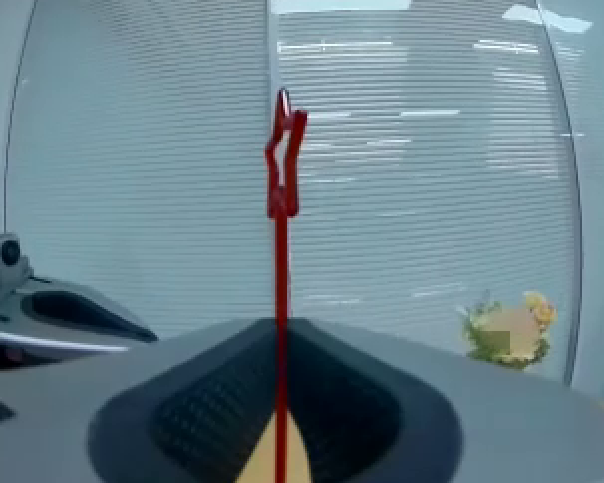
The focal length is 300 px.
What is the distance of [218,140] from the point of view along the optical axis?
0.845 m

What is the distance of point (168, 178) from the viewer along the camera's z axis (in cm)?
85.4

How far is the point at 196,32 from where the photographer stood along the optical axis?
31.53 inches

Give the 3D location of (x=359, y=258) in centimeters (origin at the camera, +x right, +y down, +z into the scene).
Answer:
(17.0, 5.2, 90.0)

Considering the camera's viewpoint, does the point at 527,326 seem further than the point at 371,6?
No

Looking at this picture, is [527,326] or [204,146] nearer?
[527,326]

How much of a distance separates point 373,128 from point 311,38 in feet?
1.173

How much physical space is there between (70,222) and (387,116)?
1.106m

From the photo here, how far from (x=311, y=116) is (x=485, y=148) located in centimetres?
57.4

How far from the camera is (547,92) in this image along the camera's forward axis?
845 mm

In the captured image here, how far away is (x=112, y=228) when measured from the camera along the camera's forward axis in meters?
0.868

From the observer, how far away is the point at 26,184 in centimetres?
84.3

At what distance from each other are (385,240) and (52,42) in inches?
56.83

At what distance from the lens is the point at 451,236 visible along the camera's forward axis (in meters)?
0.897

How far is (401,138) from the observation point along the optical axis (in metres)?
0.863

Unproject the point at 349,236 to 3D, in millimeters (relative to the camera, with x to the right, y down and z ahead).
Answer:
(141, -13, 892)

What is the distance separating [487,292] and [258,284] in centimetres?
72.0

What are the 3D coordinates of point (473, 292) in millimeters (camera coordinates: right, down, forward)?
(539, 176, 915)

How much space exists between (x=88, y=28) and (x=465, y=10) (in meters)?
1.429

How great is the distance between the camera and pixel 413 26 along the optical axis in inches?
32.34

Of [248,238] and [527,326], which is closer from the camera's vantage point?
[527,326]
